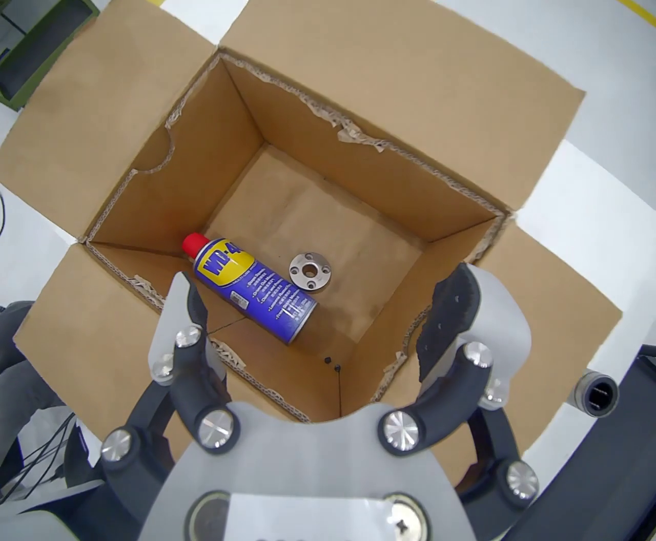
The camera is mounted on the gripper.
Please give distance of point <570, 387> from point <473, 121>. Give it in cm. Round it. Reply in plain English.

23 cm or so.

Estimate depth: point <191, 34>. Give it in cm. Round it. Reply in plain English.

Approximately 22 cm.

From the camera's point of view, which is nearer: point <473, 121> or point <270, 73>? Reply in plain English.

Point <473, 121> is nearer the lens.

How much distance separates the camera from point <570, 387>? Give it in cm. Round it. Reply in plain English.

Maybe 18 cm.

Could you tell me how far apart point <426, 78> and point <242, 281> really are? Give it in cm. Round it. Reply in plain English.

Just about 27 cm.

Figure out whether point <296, 304> or point <426, 78> is nearer the camera. Reply in plain English.

Point <426, 78>, it seems.

What's the depth of point <242, 281> in this frame? Give it in cm. Round it. Reply in plain English.

Its depth is about 29 cm.

Straight-line distance, point <191, 34> to point <270, 73>? Give it in cm. Round it. Reply in plain English.

Somewhere around 9 cm.

